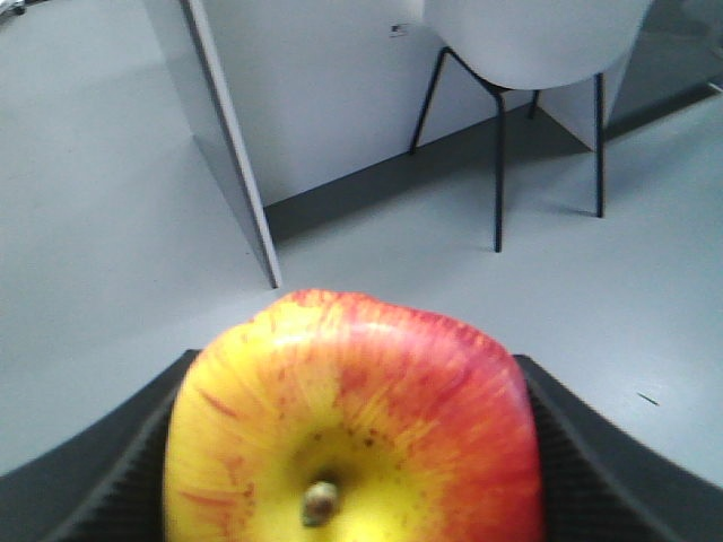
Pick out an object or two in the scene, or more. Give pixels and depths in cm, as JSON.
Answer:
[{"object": "apple", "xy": [349, 407], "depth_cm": 9.0}]

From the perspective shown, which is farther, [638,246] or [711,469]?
[638,246]

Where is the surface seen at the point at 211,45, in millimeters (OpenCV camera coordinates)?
(-270, -378, 1020)

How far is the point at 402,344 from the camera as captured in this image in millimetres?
93

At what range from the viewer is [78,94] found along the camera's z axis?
223.5cm

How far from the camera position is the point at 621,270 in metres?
1.58

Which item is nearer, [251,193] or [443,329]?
[443,329]

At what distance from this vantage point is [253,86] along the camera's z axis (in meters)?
1.46

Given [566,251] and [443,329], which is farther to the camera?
[566,251]

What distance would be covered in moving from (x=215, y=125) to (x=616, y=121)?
138.4cm

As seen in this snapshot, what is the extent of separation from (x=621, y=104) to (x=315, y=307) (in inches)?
79.95

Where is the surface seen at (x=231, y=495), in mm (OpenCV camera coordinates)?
(-20, 38, 87)

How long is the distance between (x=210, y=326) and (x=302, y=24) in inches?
32.65

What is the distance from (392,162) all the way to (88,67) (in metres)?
1.40

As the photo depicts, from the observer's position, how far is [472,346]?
0.317 feet

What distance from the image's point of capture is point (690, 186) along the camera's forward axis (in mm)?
1764

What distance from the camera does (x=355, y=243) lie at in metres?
1.70

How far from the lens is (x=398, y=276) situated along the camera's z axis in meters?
1.62
